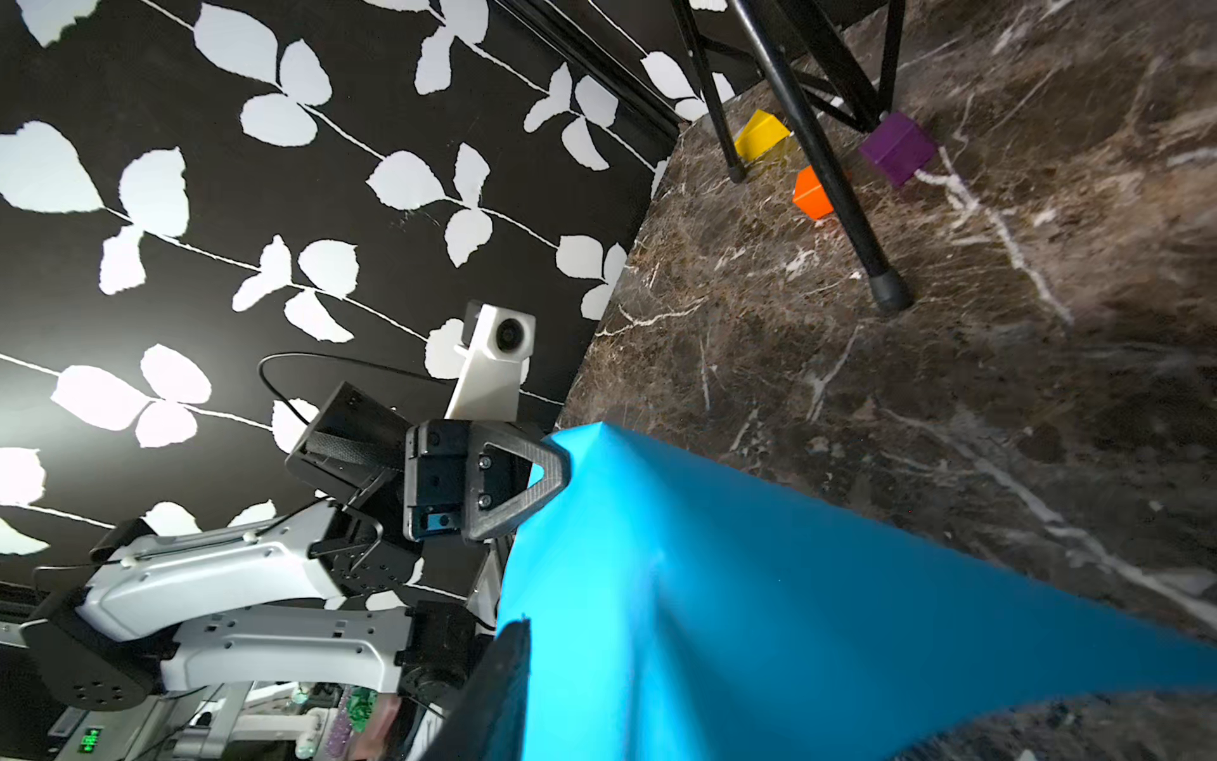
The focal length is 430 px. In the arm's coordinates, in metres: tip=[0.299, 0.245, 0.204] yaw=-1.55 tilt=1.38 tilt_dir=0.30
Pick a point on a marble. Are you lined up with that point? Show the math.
Marble: pixel (1003, 418)
Spot straight below the gripper: (993, 727)
Gap right in the picture ≈ 0.065 m
Gap up in the picture ≈ 0.106 m
Picture right, in the arm's axes = (cos(yaw), sin(yaw)) = (cos(-1.55), sin(-1.55)) = (0.021, -1.000)
Picture up, in the arm's axes = (-sin(yaw), cos(yaw)) = (1.000, 0.021)
Move = gap right × picture right + gap up × picture up = 0.065 × (0.021, -1.000) + 0.106 × (1.000, 0.021) = (0.107, -0.063) m
Target = tip + move = (0.299, 0.245) + (0.107, -0.063) = (0.406, 0.182) m
Distance to move = √(0.107² + (-0.063)²) = 0.124 m
Lined up (within 0.02 m)? 0.124 ≥ 0.02, so no
